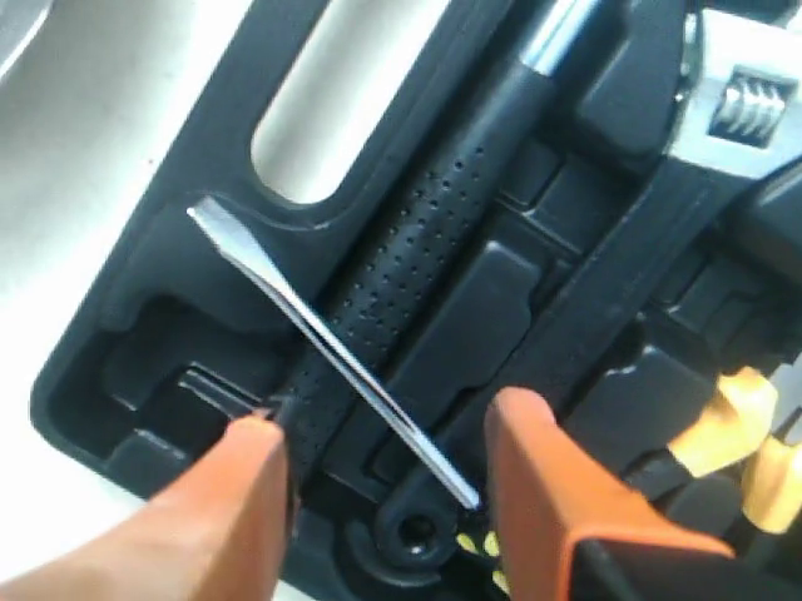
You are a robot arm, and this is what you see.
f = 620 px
### In the image from the wrist camera, what shift lines the gripper up on the flat screwdriver blade at (315, 328) (centimetres)?
Left 1.8 cm and up 1.2 cm.

